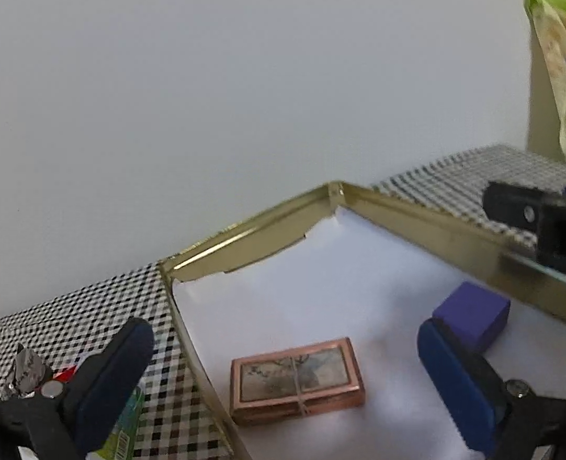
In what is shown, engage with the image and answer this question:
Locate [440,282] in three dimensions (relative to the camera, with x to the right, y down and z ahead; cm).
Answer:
(11.9, 4.0, 22.0)

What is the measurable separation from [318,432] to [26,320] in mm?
450

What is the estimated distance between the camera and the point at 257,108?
35.1 centimetres

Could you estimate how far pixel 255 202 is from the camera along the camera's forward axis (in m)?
0.402

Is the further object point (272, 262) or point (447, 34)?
point (447, 34)

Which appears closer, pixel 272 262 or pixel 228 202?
pixel 272 262

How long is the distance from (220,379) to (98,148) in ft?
0.952

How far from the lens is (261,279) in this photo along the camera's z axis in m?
0.288

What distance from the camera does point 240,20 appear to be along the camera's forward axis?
0.298 m

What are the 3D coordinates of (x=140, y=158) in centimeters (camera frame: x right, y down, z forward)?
(-16.6, -8.3, 34.3)

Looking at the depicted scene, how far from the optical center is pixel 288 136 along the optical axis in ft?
1.229

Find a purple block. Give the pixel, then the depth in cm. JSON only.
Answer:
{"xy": [471, 316], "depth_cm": 16.2}

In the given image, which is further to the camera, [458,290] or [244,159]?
[244,159]

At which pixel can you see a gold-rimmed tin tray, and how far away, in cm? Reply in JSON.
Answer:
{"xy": [252, 237], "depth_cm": 31.1}

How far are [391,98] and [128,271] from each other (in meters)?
0.422

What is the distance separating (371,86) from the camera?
0.368 meters

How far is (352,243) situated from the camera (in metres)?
0.295

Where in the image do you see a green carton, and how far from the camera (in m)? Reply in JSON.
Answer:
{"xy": [120, 437], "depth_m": 0.158}

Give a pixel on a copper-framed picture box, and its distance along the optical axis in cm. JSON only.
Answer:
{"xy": [298, 380], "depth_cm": 16.8}

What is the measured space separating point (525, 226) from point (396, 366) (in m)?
0.112

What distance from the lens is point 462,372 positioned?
7.1cm
